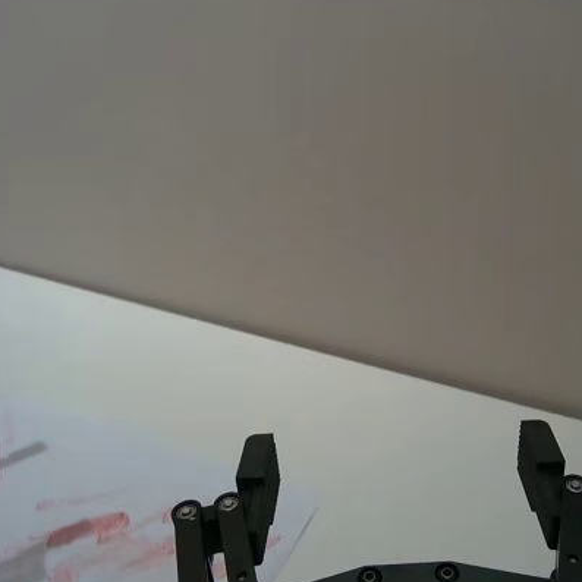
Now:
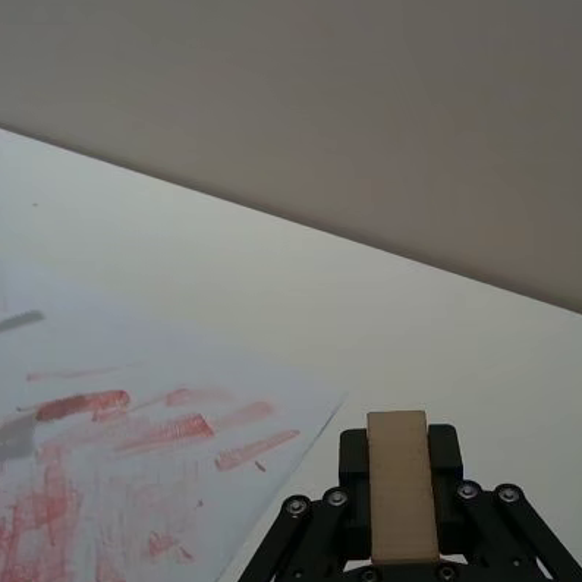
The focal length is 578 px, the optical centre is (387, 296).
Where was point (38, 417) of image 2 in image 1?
[48, 543]
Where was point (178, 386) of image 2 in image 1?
[171, 504]
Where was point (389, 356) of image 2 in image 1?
[356, 461]
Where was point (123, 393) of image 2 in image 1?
[124, 515]
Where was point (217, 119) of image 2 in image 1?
[195, 252]
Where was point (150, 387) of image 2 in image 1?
[147, 507]
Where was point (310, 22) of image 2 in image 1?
[273, 173]
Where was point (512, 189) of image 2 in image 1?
[454, 303]
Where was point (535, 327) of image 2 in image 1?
[483, 423]
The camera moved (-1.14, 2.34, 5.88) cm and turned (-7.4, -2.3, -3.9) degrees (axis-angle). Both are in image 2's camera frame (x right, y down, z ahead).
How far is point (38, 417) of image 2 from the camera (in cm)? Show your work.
Same point in image 1: (48, 543)
Lens distortion: small
Corrected for the turn = (48, 543) rotated by (7.4, 2.3, 3.9) degrees = (79, 434)
Disparity in x = 79 - 38 = 41 px
Pixels from centre = 79 - 387 = -308 px
Depth = (focal length * move right - pixels from centre * move ahead) / disparity = (578 * (-1.14) - (-308) * 5.88) / 41 = (-658.92 - (-1811.04)) / 41 = 1152.12 / 41 = 28.1 cm
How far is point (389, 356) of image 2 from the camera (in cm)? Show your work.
Same point in image 1: (356, 461)
Lens distortion: small
Corrected for the turn = (356, 461) rotated by (7.4, 2.3, 3.9) degrees = (371, 381)
Disparity in y = 381 - 356 = 25 px
Pixels from centre = 381 - 296 = 85 px
Depth = (focal length * move down - pixels from centre * move ahead) / disparity = (578 * 2.34 - 85 * 5.88) / 25 = (1352.52 - 499.8) / 25 = 852.72 / 25 = 34.1 cm
